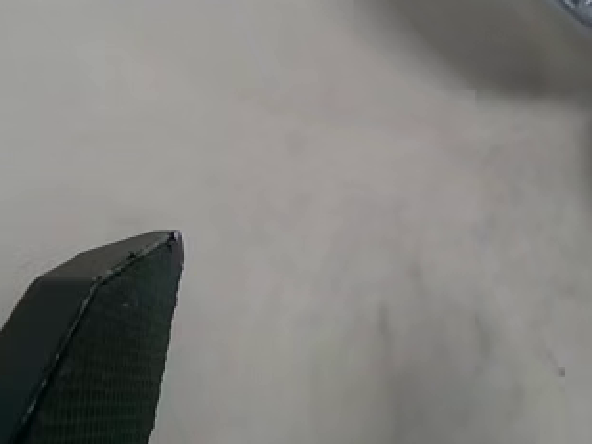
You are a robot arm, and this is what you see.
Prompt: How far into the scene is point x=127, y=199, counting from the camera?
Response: I'd estimate 0.137 metres.

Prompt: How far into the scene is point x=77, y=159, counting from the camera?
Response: I'd estimate 0.140 metres.

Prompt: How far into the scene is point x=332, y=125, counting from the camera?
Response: I'd estimate 0.156 metres.

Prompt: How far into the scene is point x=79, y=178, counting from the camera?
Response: I'd estimate 0.137 metres.

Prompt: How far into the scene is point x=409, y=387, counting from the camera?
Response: I'd estimate 0.127 metres.

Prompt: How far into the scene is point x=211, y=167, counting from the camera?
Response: I'd estimate 0.145 metres.

